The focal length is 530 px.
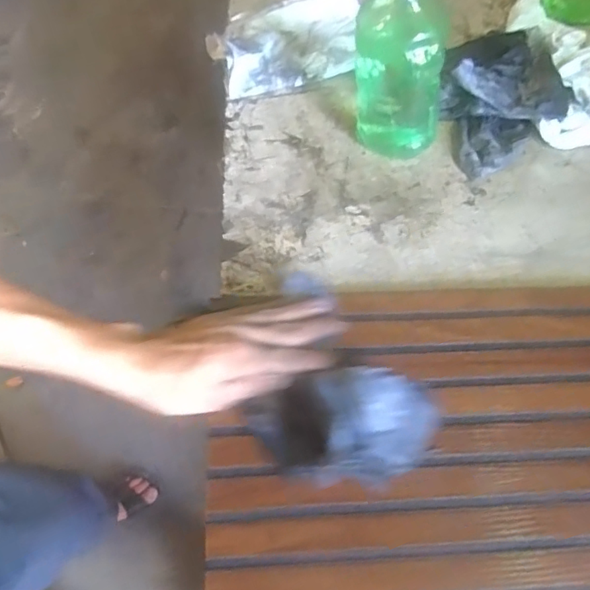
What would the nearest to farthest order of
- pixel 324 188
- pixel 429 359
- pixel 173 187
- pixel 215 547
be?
pixel 215 547 < pixel 429 359 < pixel 324 188 < pixel 173 187

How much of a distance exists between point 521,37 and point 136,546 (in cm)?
116.5

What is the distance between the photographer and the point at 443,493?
1.364 ft

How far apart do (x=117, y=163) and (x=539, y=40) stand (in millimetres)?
1389

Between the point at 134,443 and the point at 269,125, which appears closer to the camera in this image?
the point at 269,125

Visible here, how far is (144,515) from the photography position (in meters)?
1.17

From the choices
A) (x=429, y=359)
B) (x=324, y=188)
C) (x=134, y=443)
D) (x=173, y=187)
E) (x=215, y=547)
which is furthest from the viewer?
(x=173, y=187)

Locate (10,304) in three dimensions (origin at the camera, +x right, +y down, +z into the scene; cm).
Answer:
(-18.9, 0.6, 35.2)

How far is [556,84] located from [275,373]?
45.0 centimetres

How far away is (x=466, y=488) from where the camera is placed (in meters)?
0.42

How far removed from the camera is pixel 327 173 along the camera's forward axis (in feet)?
1.88

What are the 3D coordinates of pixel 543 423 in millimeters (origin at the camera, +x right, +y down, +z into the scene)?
(208, 107, 445)

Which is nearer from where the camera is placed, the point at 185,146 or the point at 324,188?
the point at 324,188

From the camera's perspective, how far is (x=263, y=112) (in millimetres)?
610

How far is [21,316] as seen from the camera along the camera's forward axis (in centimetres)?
34.9

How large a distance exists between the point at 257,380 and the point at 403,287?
17.7 centimetres

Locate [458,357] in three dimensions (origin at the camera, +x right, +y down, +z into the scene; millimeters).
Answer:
(144, 55, 469)

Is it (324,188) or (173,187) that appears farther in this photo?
(173,187)

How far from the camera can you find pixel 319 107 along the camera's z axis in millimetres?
615

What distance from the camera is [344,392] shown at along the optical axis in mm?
413

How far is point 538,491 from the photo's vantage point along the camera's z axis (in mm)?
420

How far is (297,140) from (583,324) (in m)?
0.34

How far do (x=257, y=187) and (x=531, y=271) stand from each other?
288 mm
